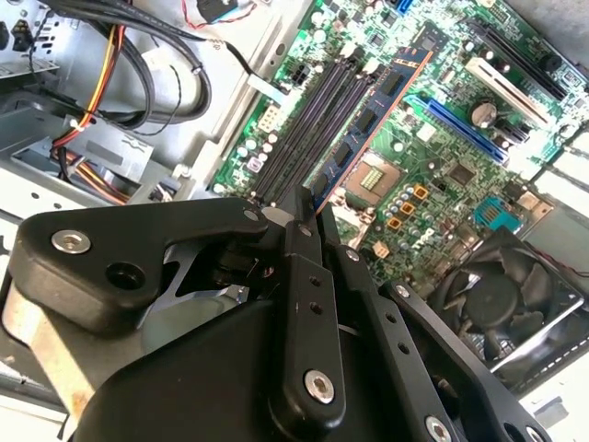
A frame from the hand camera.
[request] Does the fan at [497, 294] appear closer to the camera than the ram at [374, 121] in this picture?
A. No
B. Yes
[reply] A
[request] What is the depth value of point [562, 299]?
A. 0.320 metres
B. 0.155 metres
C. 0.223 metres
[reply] C
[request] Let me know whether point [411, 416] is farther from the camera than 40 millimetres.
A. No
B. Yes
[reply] B
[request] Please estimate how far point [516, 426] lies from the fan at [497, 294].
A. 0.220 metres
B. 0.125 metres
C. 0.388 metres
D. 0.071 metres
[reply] A
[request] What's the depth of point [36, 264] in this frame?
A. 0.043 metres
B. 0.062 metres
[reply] B
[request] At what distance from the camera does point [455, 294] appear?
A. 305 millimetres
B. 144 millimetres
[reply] A
